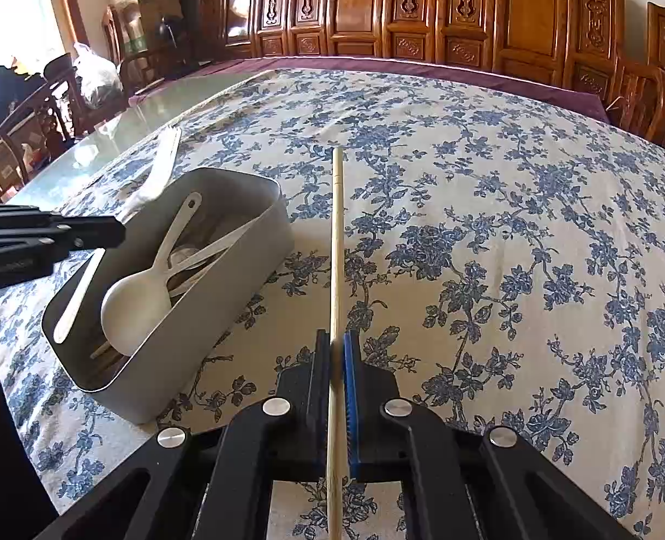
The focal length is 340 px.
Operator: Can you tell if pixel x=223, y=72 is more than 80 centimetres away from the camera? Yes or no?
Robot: yes
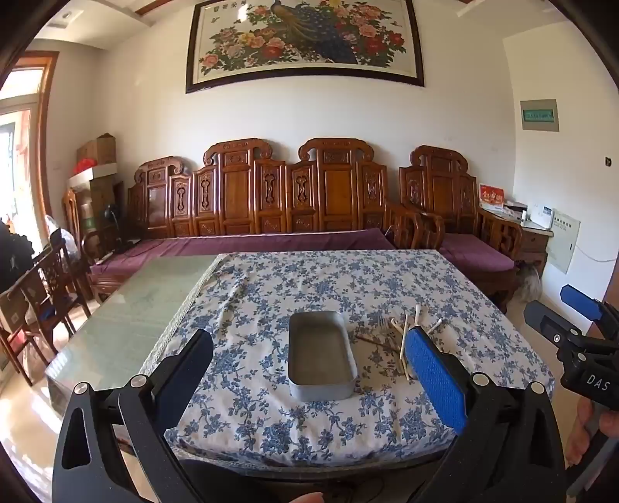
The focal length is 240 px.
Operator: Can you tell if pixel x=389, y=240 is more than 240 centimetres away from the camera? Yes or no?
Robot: no
